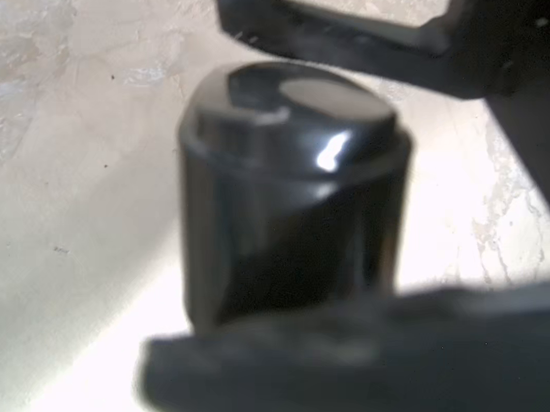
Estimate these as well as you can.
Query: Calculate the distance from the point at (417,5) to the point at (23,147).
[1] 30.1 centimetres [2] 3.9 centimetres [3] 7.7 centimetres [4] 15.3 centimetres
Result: 1
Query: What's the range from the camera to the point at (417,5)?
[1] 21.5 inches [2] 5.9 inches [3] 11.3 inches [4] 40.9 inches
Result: 3
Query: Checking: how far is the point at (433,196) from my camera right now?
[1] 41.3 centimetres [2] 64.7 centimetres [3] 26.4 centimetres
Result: 3
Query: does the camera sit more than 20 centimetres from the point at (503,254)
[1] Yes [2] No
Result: 1
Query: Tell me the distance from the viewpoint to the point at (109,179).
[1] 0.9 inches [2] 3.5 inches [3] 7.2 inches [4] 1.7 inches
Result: 3
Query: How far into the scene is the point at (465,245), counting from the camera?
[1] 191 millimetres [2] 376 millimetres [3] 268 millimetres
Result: 3
